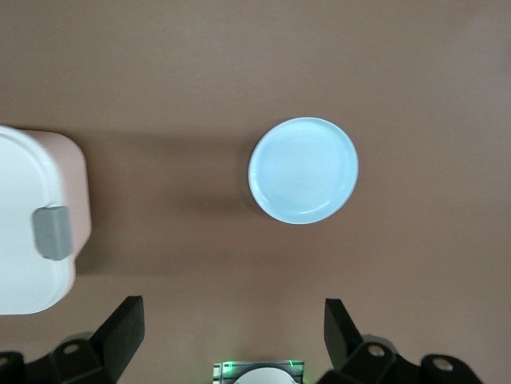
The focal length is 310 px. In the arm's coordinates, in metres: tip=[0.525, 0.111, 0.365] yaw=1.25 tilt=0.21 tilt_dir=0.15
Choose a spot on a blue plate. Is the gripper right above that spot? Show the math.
Blue plate: pixel (304, 162)
Where the gripper would land: (226, 163)
Offset right in the image ≈ 0.131 m
Offset up in the image ≈ -0.002 m
Image right, in the arm's axes = (cos(yaw), sin(yaw)) = (cos(1.25), sin(1.25)) = (0.315, 0.949)
Image up, in the arm's axes = (-sin(yaw), cos(yaw)) = (-0.949, 0.315)
Move = offset right × image right + offset up × image up = 0.131 × (0.315, 0.949) + (-0.002) × (-0.949, 0.315) = (0.043, 0.124) m
Goal = tip + move = (0.525, 0.111) + (0.043, 0.124) = (0.568, 0.235) m
Length of the move = √(0.043² + 0.124²) = 0.131 m
Lined up (within 0.02 m)? 0.131 ≥ 0.02, so no
